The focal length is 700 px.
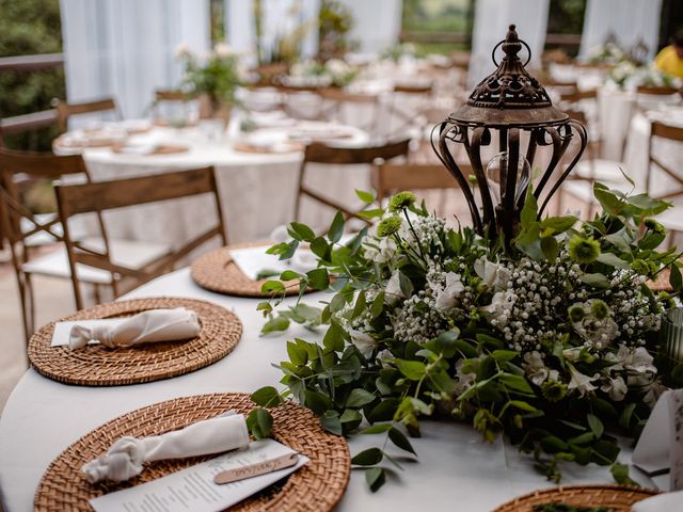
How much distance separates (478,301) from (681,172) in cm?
294

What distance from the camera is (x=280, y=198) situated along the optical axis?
295 cm

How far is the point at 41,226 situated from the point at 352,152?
1.09 meters

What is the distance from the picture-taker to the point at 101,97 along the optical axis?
4922 mm

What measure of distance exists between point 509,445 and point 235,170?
6.94ft

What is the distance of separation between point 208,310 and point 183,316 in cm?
13

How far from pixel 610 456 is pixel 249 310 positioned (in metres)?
0.76

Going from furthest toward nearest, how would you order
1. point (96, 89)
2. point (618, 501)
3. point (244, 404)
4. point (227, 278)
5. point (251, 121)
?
1. point (96, 89)
2. point (251, 121)
3. point (227, 278)
4. point (244, 404)
5. point (618, 501)

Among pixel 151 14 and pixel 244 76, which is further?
pixel 151 14

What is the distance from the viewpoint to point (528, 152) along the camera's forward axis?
111 cm

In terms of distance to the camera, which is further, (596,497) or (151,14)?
(151,14)

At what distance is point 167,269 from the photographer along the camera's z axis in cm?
222

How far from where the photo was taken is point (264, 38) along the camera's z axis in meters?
7.76

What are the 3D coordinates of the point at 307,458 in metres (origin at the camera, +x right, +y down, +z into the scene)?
(-0.04, 0.25, 0.87)

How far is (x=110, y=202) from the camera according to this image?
1938 millimetres

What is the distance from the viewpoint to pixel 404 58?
8.46 m

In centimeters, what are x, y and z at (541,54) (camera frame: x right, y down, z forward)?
(277, -279, 966)

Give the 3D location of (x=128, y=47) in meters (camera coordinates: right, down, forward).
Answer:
(-1.54, -1.51, 5.04)

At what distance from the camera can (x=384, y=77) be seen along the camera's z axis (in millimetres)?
7625

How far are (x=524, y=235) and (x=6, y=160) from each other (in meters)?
2.03

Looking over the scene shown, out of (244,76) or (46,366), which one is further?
(244,76)

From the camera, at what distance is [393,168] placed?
2.26 metres

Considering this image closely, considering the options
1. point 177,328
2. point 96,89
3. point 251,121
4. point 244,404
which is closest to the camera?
point 244,404
